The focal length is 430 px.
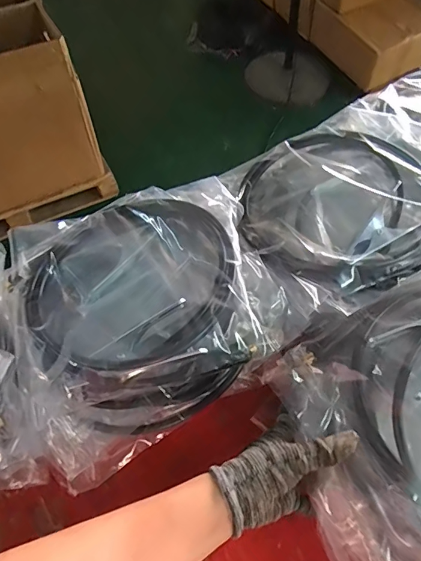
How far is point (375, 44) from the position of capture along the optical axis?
5.341ft

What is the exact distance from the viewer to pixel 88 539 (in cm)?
30.0

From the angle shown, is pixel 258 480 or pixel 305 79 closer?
pixel 258 480

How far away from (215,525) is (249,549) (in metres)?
0.119

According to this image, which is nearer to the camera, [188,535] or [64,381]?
[188,535]

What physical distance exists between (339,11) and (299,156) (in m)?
1.367

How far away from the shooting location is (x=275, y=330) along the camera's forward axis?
1.439 feet

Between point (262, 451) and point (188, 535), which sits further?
point (262, 451)

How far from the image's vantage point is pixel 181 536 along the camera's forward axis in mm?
318

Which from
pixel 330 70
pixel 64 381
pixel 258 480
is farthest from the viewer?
pixel 330 70

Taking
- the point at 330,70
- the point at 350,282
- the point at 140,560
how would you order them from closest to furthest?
the point at 140,560
the point at 350,282
the point at 330,70

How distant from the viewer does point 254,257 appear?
47.9cm

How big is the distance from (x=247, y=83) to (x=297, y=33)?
10.45 inches

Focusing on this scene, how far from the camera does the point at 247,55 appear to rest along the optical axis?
1805 mm

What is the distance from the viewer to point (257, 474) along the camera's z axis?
13.53 inches

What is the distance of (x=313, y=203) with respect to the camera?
51.3 centimetres

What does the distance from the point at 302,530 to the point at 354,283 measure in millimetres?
259

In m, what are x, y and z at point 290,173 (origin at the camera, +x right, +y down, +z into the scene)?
(0.106, -0.142, 0.564)

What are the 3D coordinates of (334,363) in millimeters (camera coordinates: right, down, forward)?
(121, 81, 413)

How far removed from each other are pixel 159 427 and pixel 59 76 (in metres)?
1.071

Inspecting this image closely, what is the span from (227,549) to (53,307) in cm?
30.0

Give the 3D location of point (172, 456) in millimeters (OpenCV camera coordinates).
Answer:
(-43, 198, 474)

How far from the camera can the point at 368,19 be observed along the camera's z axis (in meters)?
1.626
